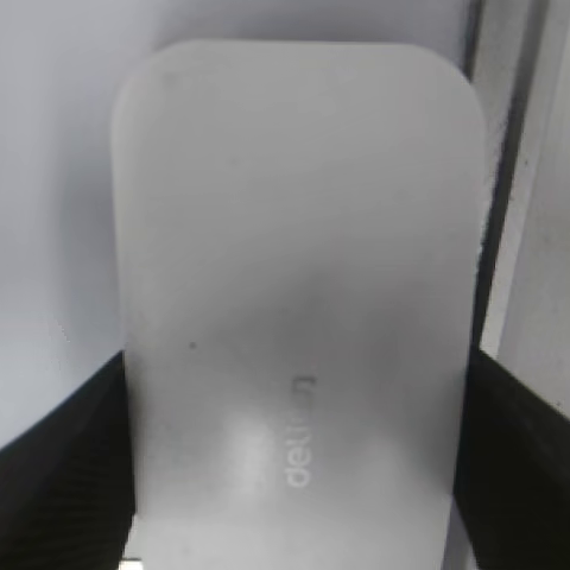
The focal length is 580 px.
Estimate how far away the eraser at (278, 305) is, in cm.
9.9
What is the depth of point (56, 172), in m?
0.12
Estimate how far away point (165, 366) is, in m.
0.10
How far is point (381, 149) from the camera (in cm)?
9.5
